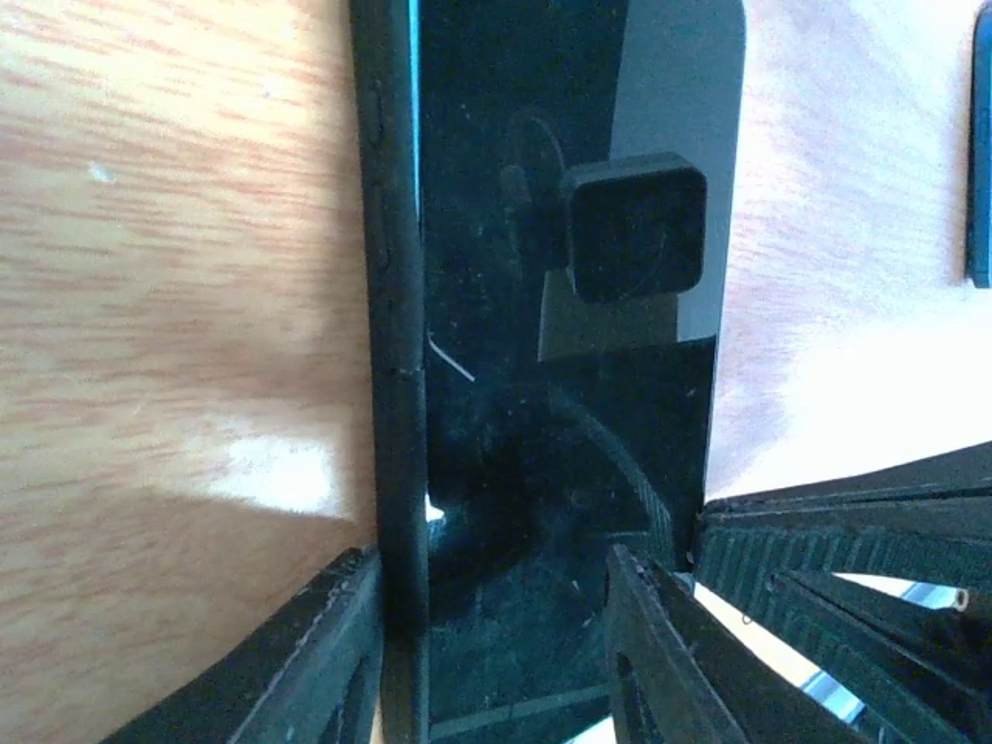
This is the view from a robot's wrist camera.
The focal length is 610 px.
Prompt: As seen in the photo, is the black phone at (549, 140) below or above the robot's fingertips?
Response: above

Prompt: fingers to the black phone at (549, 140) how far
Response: 7.1 cm

